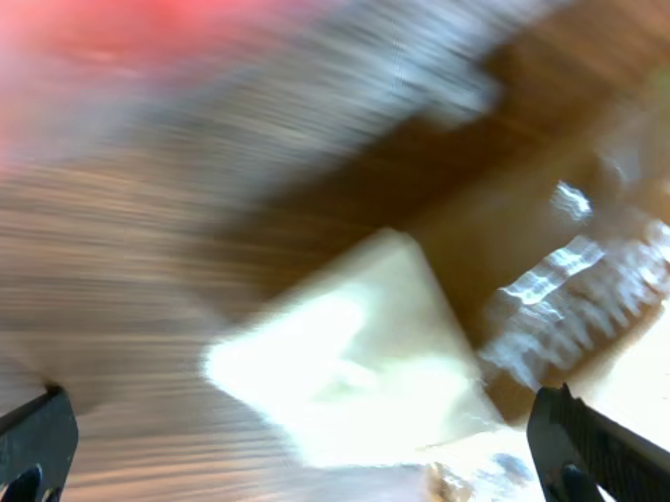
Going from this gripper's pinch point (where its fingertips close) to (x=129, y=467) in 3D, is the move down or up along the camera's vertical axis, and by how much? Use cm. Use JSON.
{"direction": "down", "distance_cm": 2.5}

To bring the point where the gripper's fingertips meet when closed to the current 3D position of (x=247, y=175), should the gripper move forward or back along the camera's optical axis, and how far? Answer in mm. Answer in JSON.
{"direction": "back", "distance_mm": 18}

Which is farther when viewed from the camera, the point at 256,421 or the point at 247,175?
the point at 256,421

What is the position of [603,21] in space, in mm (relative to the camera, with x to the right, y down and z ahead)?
(50, -43, 88)

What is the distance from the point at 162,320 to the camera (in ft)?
0.295

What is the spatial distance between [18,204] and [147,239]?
2.0 centimetres

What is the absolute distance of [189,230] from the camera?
7.9 cm

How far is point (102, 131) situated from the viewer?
0.062 metres

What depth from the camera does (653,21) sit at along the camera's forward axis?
0.307 ft

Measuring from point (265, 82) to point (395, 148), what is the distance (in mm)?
29

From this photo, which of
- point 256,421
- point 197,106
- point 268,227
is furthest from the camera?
point 256,421

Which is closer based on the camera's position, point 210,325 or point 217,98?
point 217,98

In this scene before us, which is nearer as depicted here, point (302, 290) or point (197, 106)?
point (197, 106)

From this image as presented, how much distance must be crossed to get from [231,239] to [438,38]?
50mm

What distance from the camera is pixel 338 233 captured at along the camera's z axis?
0.094 m

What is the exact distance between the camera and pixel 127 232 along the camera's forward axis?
0.074m

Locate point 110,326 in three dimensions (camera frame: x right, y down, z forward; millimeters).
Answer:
(-44, 15, 85)

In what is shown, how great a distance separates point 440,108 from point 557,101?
29 millimetres

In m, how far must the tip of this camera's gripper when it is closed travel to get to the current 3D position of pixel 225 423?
0.039

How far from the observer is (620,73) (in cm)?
9.9

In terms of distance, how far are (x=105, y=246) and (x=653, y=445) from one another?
0.304ft

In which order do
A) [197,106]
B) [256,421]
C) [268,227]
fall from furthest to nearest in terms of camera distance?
[256,421] → [268,227] → [197,106]

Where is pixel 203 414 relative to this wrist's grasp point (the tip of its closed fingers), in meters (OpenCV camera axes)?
(-0.027, 0.009, 0.022)

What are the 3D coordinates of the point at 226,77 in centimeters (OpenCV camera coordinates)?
(-1.6, -2.5, 6.5)

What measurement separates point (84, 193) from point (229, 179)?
0.023 meters

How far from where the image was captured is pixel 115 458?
11.3 cm

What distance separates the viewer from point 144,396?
102mm
